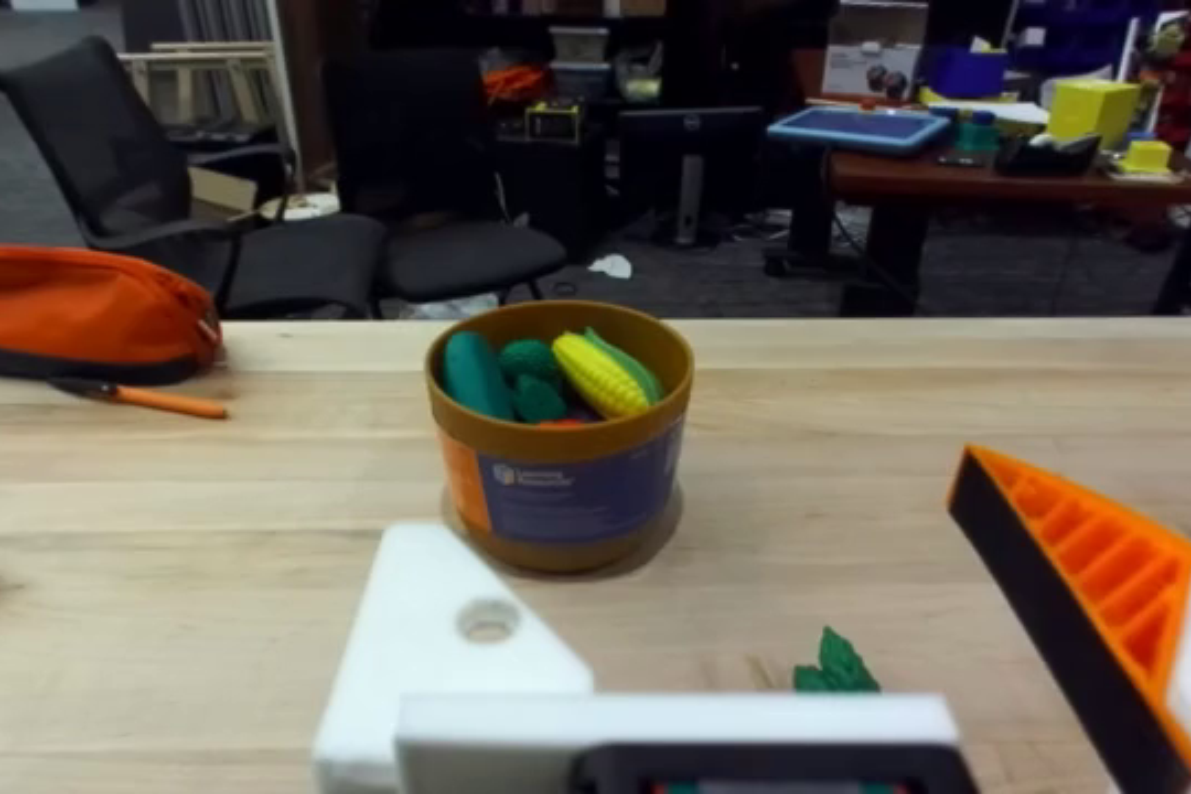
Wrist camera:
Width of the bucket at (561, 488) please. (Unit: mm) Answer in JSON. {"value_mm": 118}
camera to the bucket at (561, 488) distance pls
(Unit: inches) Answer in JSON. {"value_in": 14.9}
